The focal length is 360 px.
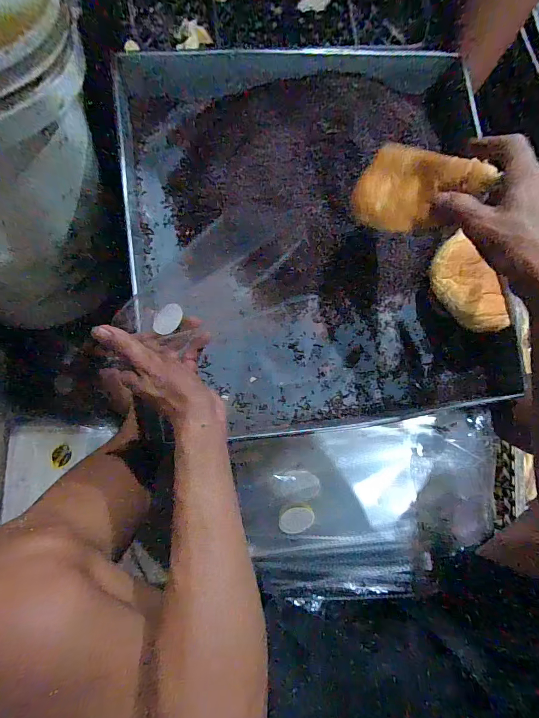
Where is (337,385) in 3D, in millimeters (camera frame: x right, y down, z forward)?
(88, 35, 459)

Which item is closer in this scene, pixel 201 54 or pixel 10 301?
pixel 201 54

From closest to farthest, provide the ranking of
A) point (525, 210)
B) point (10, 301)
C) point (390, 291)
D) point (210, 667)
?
1. point (210, 667)
2. point (525, 210)
3. point (390, 291)
4. point (10, 301)

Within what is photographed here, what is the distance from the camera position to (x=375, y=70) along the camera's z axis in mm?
483

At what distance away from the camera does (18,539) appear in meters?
0.277

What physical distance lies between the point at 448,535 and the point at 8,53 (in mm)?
627

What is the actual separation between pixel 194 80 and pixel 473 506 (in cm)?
62.0

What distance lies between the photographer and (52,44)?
33.4 centimetres

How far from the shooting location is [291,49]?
475 mm

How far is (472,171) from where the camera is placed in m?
0.305

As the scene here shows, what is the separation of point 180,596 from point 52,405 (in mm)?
500

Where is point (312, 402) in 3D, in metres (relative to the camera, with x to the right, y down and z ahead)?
(0.056, 0.056, 0.453)

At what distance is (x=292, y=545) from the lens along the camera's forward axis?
0.403 metres

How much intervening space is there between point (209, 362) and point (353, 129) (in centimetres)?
37.0

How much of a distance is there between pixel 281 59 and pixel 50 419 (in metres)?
0.647

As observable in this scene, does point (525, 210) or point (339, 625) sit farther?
point (339, 625)

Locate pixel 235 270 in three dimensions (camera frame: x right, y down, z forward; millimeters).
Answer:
(-44, -115, 474)

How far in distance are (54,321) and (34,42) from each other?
397 mm

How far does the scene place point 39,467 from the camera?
0.612m

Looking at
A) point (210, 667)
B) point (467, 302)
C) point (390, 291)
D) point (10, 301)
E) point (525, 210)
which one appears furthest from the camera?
point (10, 301)

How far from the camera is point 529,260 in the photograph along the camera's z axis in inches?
10.18

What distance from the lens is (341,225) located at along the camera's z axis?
476 mm

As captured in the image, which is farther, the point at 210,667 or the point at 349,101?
the point at 349,101
